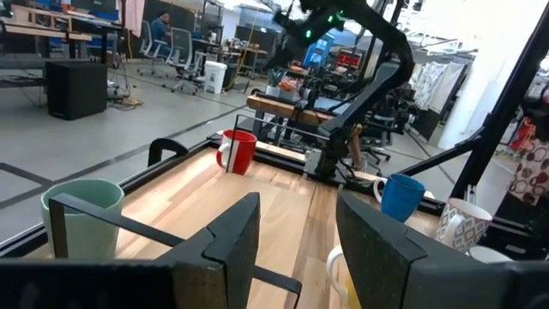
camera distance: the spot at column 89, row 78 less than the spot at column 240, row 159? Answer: no
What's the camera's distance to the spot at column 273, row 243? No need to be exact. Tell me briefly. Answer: Somewhere near 19 inches.
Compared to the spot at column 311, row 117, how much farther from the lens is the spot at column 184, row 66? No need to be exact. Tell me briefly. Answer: Looks like 128 inches.
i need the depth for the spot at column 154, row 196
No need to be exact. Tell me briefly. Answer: Somewhere near 22 inches.
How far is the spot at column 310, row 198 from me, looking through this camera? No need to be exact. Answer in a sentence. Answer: I'd say 25 inches.
